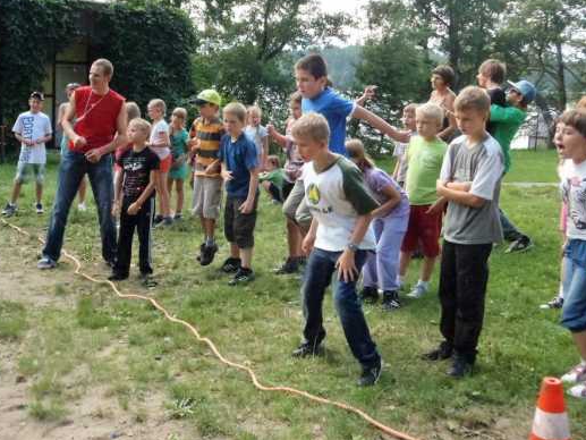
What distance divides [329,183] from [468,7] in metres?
42.7

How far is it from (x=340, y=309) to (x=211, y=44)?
26312 millimetres

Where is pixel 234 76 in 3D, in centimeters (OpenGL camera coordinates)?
(-213, 518, -2578)

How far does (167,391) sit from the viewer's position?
4053 millimetres

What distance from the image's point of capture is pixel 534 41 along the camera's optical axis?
44294 mm

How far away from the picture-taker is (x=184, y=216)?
10075 millimetres

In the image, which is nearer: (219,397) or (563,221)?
(219,397)

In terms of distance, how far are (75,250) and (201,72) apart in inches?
698

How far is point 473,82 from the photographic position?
42.8m

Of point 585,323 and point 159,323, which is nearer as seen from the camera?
point 585,323

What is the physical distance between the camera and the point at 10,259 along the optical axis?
7.38 meters

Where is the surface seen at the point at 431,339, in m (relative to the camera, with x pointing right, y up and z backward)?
(0.96, -0.83, -4.93)

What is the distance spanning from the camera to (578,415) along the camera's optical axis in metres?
3.74

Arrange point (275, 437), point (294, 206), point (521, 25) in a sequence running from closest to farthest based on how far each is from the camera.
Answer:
point (275, 437)
point (294, 206)
point (521, 25)

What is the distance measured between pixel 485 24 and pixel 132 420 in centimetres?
4429

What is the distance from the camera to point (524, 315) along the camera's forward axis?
544 cm

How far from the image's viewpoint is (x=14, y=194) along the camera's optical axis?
388 inches

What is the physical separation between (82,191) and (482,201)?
7283 millimetres

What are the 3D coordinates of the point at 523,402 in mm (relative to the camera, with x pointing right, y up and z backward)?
(1276, -1009, -3918)

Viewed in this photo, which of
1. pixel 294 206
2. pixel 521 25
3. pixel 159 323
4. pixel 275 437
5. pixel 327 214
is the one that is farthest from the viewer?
pixel 521 25

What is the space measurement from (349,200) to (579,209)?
49.5 inches

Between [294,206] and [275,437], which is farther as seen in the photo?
[294,206]

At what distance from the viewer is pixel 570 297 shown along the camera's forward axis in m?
3.87
